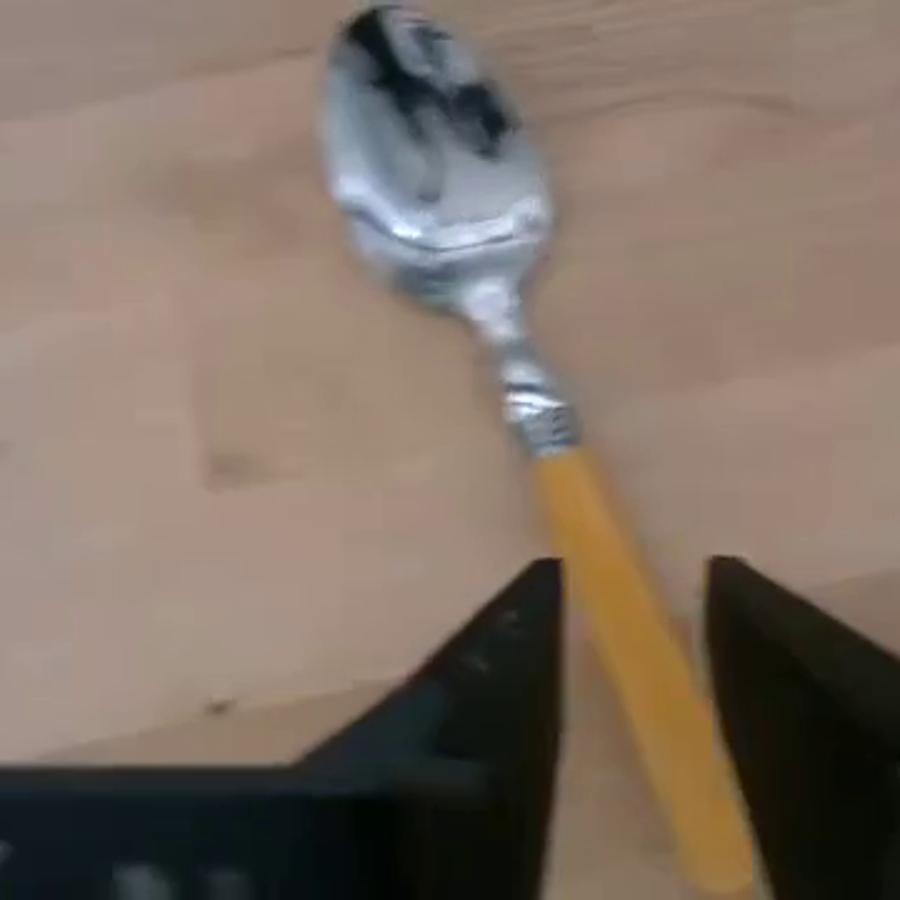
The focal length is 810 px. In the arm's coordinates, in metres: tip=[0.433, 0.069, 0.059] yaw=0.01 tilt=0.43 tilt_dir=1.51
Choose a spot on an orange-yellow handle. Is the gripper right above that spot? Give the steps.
Orange-yellow handle: at (626, 663)
Where the gripper would land: (605, 578)
Gap right in the image ≈ 0.004 m
Gap up in the image ≈ -0.017 m
Image right, in the arm's axes = (cos(yaw), sin(yaw)) = (cos(0.01), sin(0.01)) = (1.000, 0.010)
Image up, in the arm's axes = (-sin(yaw), cos(yaw)) = (-0.010, 1.000)
Move = gap right * image right + gap up * image up = 0.004 * (1.000, 0.010) + (-0.017) * (-0.010, 1.000) = (0.004, -0.017) m
Goal = tip + move = (0.433, 0.069) + (0.004, -0.017) = (0.437, 0.052) m
Length of the move = sqrt(0.004^2 + (-0.017)^2) = 0.017 m
Lined up (within 0.02 m)? 0.017 < 0.02, so yes
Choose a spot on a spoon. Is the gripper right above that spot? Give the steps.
Spoon: at (501, 326)
Where the gripper would land: (605, 578)
Gap right in the image ≈ -0.020 m
Gap up in the image ≈ 0.051 m
Image right, in the arm's axes = (cos(yaw), sin(yaw)) = (cos(0.01), sin(0.01)) = (1.000, 0.010)
Image up, in the arm's axes = (-sin(yaw), cos(yaw)) = (-0.010, 1.000)
Move = gap right * image right + gap up * image up = -0.020 * (1.000, 0.010) + 0.051 * (-0.010, 1.000) = (-0.021, 0.051) m
Goal = tip + move = (0.433, 0.069) + (-0.021, 0.051) = (0.412, 0.120) m
Length of the move = sqrt((-0.021)^2 + 0.051^2) = 0.055 m
Lined up (within 0.02 m)? 0.055 >= 0.02, so no
